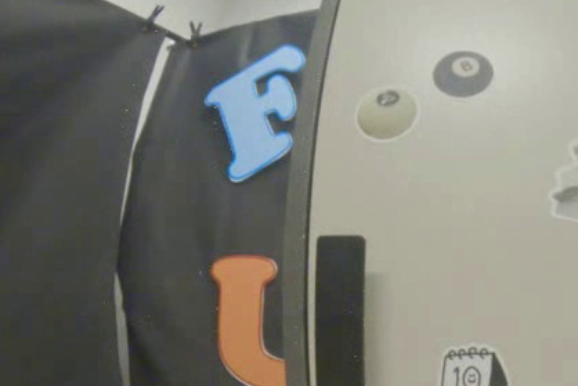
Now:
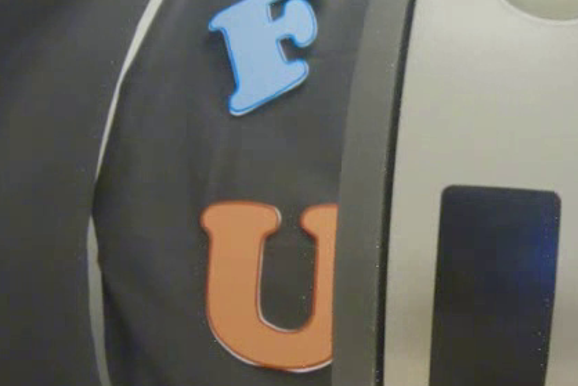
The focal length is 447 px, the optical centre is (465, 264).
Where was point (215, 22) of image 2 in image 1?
[210, 97]
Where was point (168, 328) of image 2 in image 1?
[186, 363]
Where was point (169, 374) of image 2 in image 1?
out of view
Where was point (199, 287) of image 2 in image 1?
[212, 327]
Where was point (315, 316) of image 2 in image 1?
hidden
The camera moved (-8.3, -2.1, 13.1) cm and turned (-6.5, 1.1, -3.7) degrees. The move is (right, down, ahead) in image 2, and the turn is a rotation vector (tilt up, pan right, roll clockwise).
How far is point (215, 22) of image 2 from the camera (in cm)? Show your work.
In image 1: (210, 97)
Lens distortion: too large to triangulate
Depth ≈ 71.0 cm
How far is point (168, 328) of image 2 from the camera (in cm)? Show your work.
In image 1: (186, 363)
Lens distortion: too large to triangulate
Depth ≈ 63.9 cm
